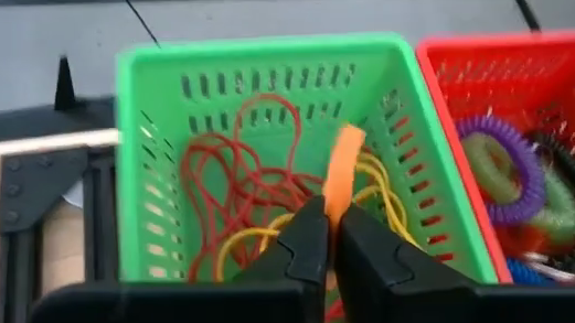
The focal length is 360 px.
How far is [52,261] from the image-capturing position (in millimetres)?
267

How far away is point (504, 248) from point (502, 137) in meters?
0.053

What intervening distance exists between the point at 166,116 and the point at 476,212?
4.96 inches

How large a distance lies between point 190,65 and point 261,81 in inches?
1.15

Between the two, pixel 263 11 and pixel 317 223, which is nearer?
pixel 317 223

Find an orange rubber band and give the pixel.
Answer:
(343, 167)

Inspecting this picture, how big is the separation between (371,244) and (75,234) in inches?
10.73

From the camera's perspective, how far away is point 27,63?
1259 mm

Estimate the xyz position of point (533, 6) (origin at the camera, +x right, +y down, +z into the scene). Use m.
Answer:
(1.247, -0.788, 1.737)

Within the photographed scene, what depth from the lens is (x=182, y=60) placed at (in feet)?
0.430

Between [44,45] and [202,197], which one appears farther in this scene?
[44,45]

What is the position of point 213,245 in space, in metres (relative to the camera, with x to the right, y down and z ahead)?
(-0.031, 0.035, 0.153)

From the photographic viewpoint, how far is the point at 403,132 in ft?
0.490

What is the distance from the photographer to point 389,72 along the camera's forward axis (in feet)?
0.503

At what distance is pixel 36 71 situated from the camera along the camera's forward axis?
125.1cm

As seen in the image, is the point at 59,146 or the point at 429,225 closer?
the point at 429,225

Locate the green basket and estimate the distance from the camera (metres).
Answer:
(272, 161), 0.175 metres

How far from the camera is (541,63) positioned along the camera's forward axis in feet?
0.567

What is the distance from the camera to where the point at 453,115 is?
19.2 cm
